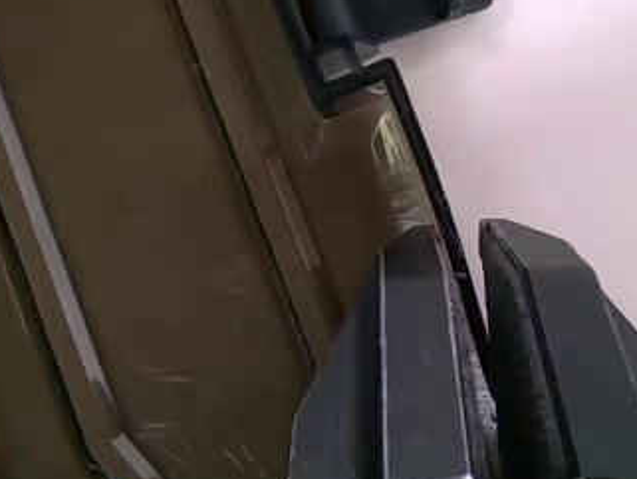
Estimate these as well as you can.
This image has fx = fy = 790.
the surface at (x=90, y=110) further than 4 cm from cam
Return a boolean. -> true
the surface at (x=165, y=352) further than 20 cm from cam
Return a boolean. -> false
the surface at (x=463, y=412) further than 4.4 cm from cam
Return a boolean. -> true
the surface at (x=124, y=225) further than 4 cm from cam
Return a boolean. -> true
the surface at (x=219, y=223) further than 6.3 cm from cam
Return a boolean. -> true
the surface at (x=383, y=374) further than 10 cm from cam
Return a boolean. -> false
